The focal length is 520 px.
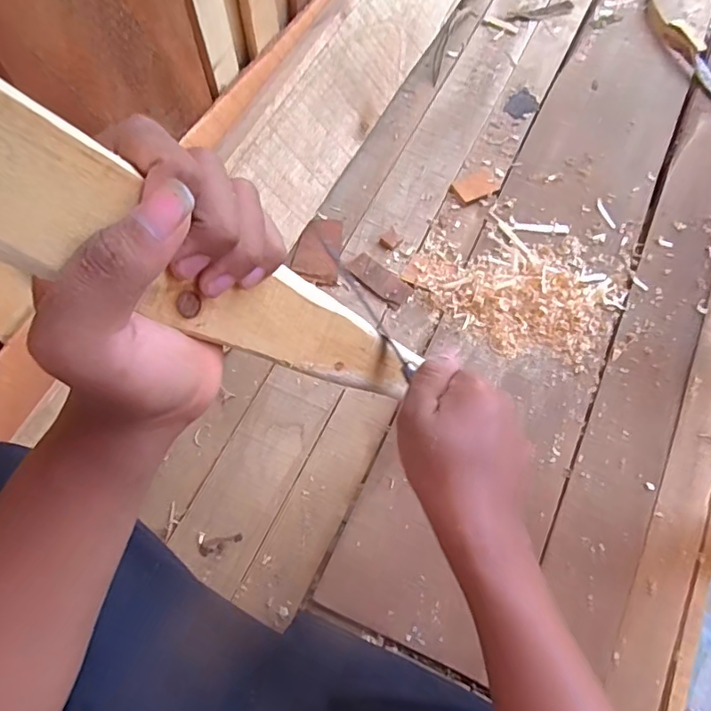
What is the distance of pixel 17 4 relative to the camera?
0.381 metres

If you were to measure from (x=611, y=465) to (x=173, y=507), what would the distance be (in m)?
0.473

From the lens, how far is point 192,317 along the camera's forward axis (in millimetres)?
218

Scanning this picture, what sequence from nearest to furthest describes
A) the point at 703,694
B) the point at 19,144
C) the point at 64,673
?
1. the point at 19,144
2. the point at 64,673
3. the point at 703,694

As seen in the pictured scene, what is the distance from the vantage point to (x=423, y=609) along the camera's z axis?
0.508 meters

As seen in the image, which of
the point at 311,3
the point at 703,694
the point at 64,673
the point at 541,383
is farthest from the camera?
the point at 703,694

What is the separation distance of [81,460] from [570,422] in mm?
515

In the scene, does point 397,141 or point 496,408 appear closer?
point 496,408

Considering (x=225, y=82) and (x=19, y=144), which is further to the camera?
(x=225, y=82)

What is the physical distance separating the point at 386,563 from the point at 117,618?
0.926 ft

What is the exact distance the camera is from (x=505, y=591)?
0.284 metres

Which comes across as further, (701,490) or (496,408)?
(701,490)

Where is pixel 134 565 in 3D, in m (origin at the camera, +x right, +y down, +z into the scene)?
(-0.132, 0.126, 0.309)

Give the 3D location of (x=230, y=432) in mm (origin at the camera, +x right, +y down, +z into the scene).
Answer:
(-138, 85, 575)

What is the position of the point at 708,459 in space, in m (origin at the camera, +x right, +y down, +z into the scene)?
(0.393, 0.116, 0.573)

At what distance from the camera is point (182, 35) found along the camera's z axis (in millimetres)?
541

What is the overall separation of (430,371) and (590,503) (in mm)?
324

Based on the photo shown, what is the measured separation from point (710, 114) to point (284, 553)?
87.0 centimetres

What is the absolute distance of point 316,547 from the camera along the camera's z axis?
535 mm

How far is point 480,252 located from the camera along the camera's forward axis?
26.67 inches

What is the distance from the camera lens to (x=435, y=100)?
0.788m

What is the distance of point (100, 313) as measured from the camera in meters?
0.167

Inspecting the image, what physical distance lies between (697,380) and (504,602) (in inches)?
18.41
